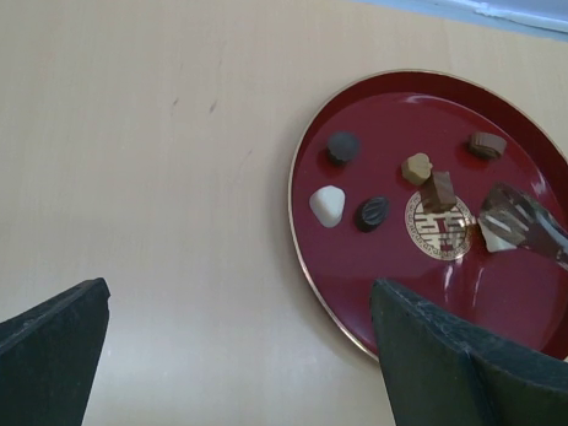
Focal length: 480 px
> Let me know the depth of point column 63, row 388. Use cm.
The range from the camera to point column 63, row 388 is 11.2cm.
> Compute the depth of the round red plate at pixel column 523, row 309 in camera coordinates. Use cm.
In camera coordinates, the round red plate at pixel column 523, row 309 has a depth of 43.5cm.
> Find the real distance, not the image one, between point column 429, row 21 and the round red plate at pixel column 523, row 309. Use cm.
The direct distance between point column 429, row 21 and the round red plate at pixel column 523, row 309 works out to 32.1cm.
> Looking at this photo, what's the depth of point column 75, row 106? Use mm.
Looking through the camera, point column 75, row 106 is about 397mm away.
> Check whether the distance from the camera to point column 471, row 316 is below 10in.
No.
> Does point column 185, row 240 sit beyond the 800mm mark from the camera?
No.
